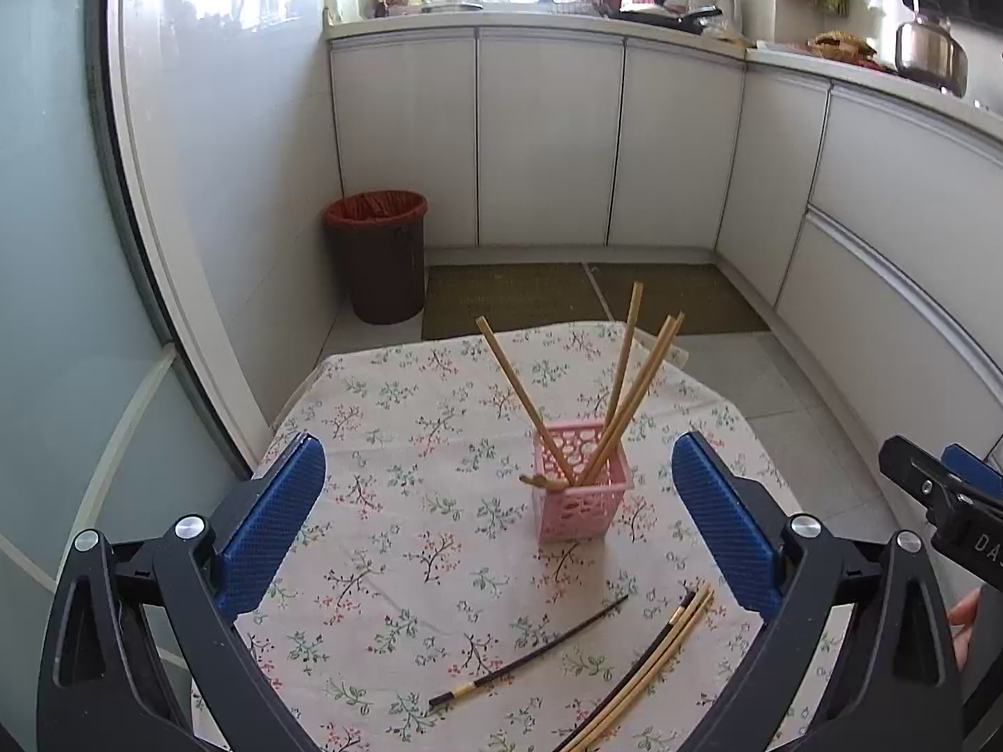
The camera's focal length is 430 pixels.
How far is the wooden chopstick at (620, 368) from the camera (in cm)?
38.9
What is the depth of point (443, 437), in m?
0.484
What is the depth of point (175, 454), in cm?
31.1
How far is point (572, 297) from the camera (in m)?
1.227
